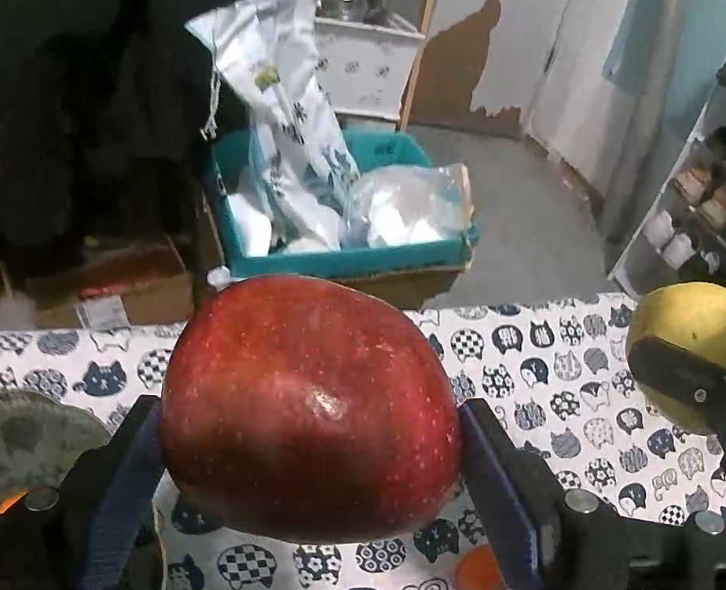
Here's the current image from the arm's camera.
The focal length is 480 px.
Between the spot at (442, 553) and the spot at (657, 147), which is nearer the lens?
The spot at (442, 553)
Between the spot at (678, 96) and the spot at (90, 110), which is nearer the lens?
The spot at (90, 110)
Between the spot at (665, 238) and the spot at (324, 12), which is nearer the lens?
The spot at (324, 12)
depth of the spot at (661, 269)
1.201 m
What's the straight distance from the spot at (324, 12) over to the spot at (661, 269)?
1.115 m
